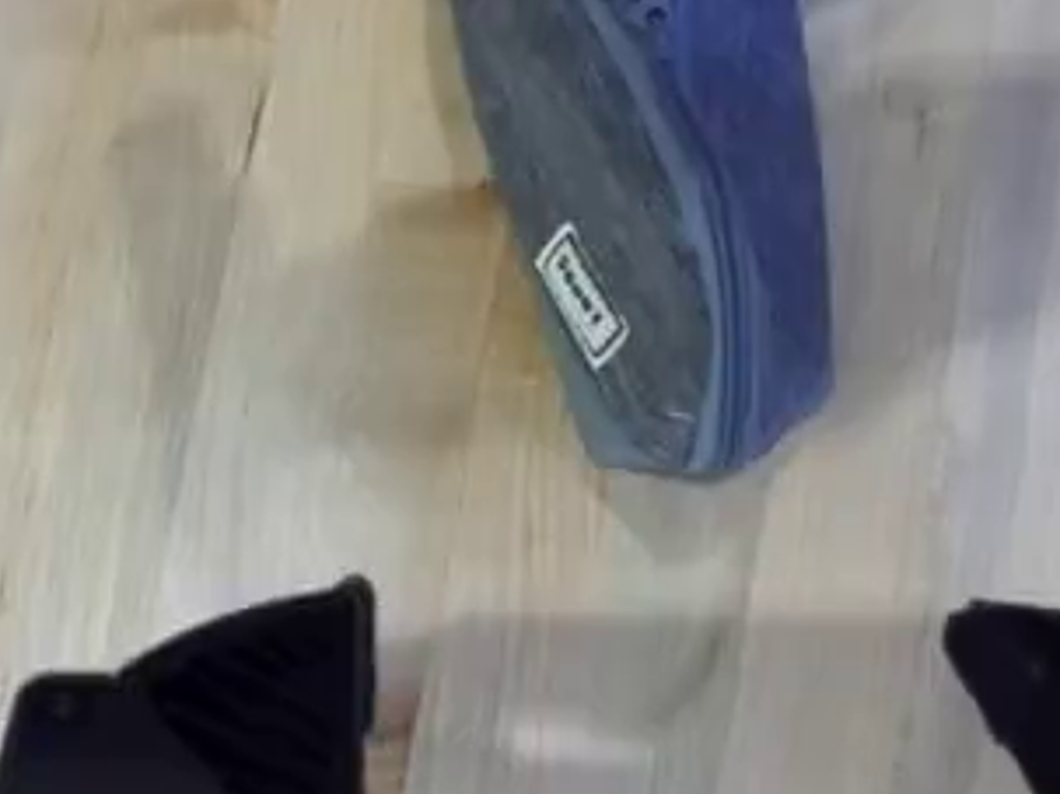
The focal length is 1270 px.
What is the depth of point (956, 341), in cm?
37.5
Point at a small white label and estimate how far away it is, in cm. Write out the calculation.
Location: (592, 323)
Endpoints: (550, 241), (612, 354)
Size in the image = sqrt((612 - 550)**2 + (354 - 241)**2) = 129 px
Real size ~ 3.7 cm
Distance = focal length * real size / size in the image = 1270 * 3.7 / 129 = 36.4 cm
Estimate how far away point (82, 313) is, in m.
0.433
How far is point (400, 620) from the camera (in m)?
0.395
